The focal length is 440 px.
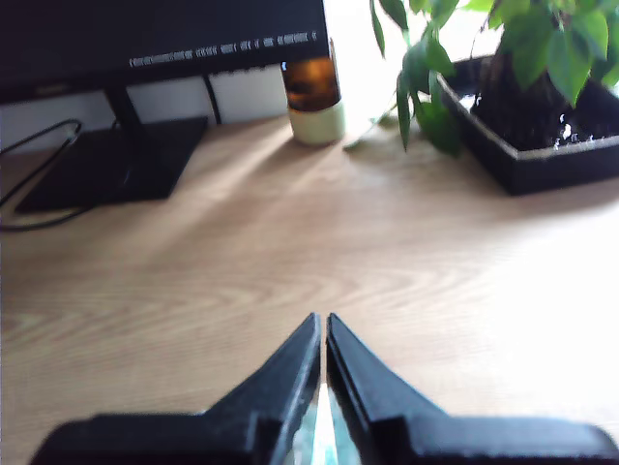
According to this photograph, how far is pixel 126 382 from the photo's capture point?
0.935 feet

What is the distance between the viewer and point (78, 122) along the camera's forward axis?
1.914ft

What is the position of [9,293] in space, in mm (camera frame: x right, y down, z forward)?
(-262, 50, 375)

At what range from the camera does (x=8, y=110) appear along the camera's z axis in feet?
1.89

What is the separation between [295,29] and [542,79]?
0.725ft

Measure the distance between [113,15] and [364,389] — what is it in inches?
16.25

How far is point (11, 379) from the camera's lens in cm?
30.2

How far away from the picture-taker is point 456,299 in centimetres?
29.5

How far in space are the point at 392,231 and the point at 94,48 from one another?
1.040 ft

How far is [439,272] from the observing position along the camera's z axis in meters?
0.32

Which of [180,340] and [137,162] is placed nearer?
[180,340]

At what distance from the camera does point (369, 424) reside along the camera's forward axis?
74mm

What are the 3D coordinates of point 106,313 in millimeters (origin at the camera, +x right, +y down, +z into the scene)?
(-160, 60, 337)

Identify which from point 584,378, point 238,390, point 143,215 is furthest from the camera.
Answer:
point 143,215

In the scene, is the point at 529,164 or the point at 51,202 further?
the point at 51,202

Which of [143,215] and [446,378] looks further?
[143,215]

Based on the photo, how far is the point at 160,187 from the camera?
45.9 centimetres

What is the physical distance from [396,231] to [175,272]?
185mm

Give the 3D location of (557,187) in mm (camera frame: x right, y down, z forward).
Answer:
(202, -40, 369)

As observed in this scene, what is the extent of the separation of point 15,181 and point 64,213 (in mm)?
139

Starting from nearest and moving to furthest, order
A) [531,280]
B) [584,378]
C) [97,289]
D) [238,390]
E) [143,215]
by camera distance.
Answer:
1. [238,390]
2. [584,378]
3. [531,280]
4. [97,289]
5. [143,215]

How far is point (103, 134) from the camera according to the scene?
22.98 inches

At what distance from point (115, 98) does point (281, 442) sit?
1.769ft
